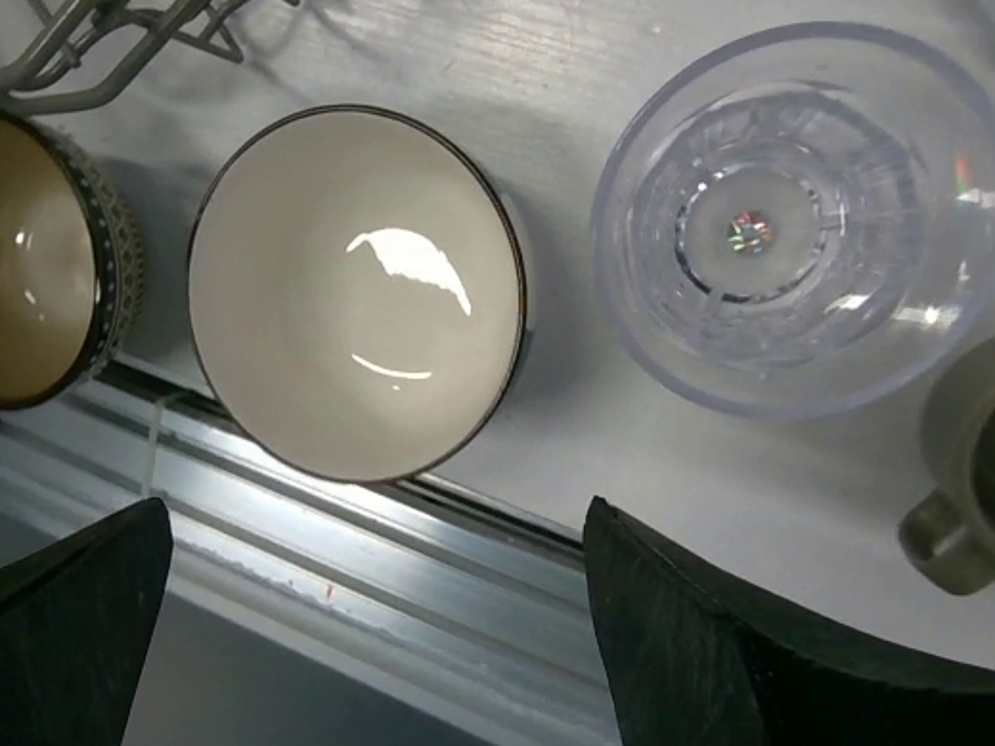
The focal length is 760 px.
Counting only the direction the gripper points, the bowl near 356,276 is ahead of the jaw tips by 0.152 metres.
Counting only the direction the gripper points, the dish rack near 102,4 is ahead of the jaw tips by 0.137 metres.
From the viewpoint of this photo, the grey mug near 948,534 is 0.219 metres away.
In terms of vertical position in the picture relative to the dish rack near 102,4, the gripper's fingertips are further down.
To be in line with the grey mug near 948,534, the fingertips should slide 0.166 metres to the right.
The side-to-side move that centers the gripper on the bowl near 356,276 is 0.013 metres to the left.
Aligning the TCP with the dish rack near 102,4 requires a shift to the left.
